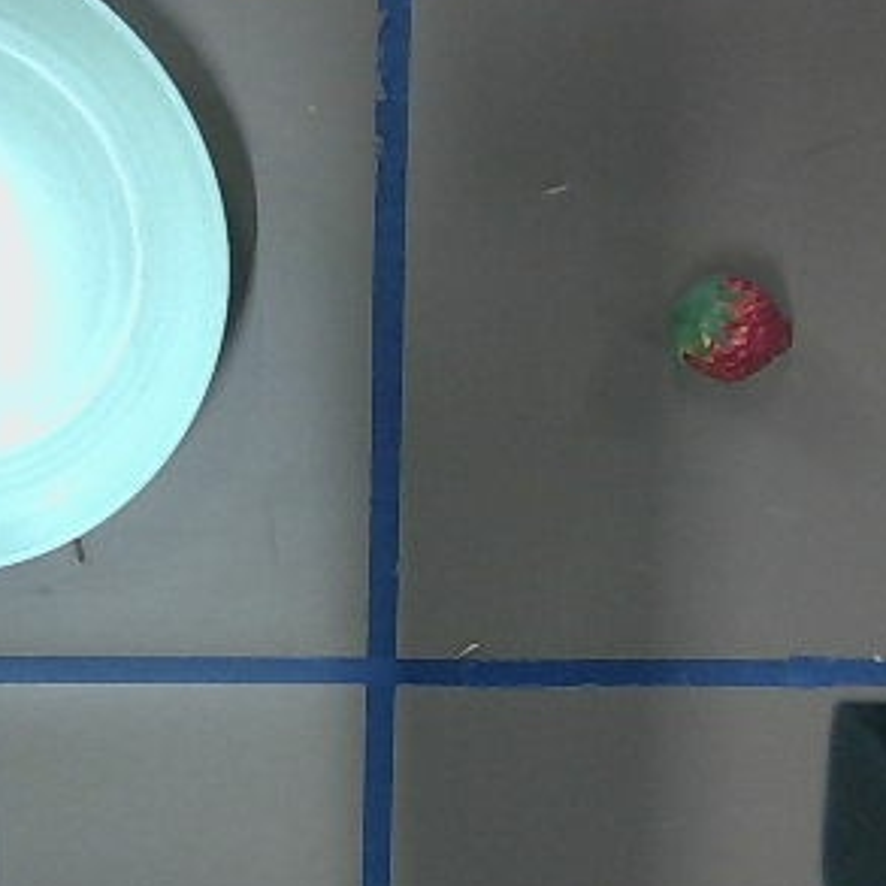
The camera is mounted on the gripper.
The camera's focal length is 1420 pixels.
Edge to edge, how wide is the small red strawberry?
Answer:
About 3.1 centimetres, judging by the image.
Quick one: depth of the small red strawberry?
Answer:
Maybe 41.8 centimetres.
